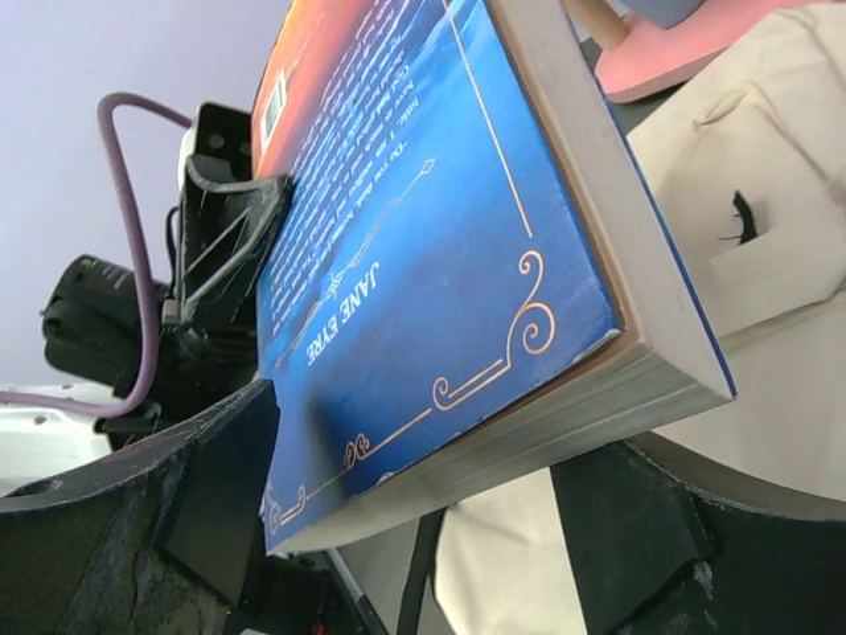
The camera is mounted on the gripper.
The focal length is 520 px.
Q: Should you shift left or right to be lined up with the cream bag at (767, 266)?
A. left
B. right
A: B
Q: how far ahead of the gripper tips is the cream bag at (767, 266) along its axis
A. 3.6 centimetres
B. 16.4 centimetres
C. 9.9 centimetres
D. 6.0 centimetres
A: C
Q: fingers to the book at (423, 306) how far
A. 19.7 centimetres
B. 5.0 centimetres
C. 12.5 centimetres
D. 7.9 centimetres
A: B
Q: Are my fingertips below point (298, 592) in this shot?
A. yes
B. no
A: B
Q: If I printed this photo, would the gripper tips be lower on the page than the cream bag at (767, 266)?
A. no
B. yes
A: B
